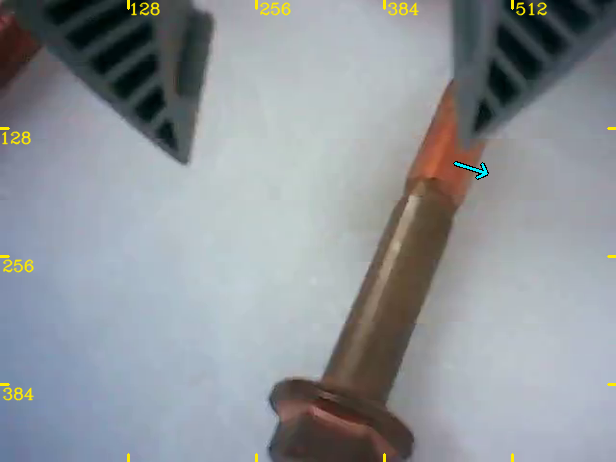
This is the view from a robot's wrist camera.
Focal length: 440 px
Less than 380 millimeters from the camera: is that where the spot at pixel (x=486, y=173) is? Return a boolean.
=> true
